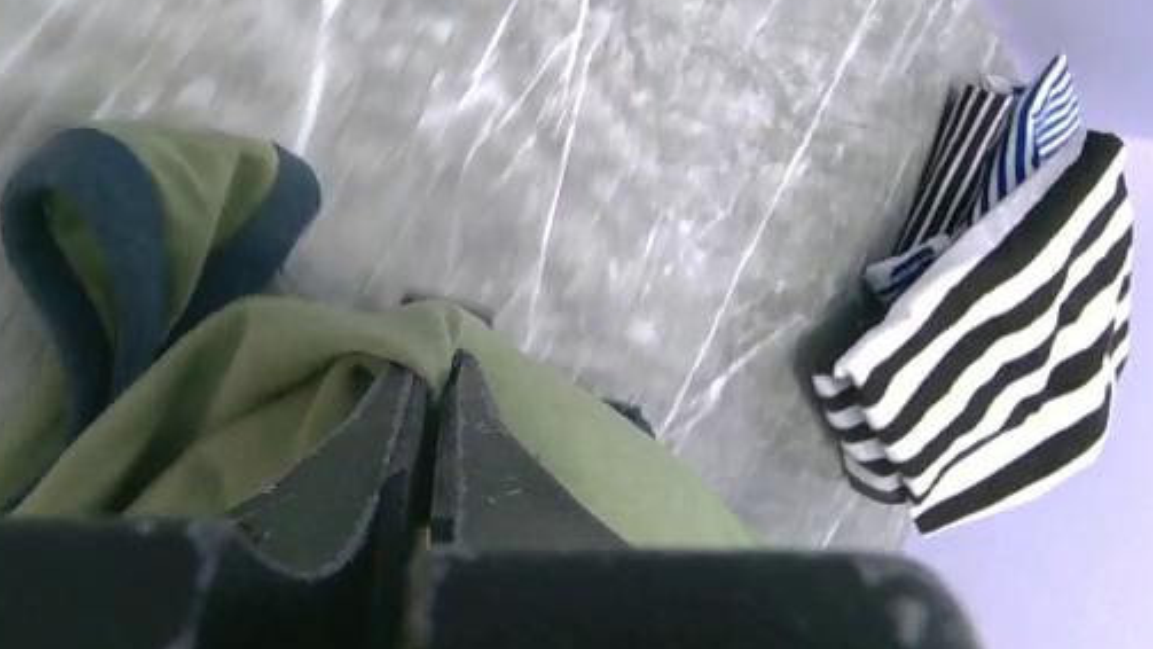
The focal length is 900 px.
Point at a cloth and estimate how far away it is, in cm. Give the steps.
Position in the image: (968, 404)
Opposite edges: (872, 497), (1132, 241)
Span in the image = sqrt((1132 - 872)^2 + (497 - 241)^2) = 365 px
Actual span: about 20.7 cm
Distance = focal length * actual span / span in the image = 900 * 20.7 / 365 = 51.0 cm
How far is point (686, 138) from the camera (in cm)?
37.1
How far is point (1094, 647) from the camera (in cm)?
61.9
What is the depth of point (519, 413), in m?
0.173
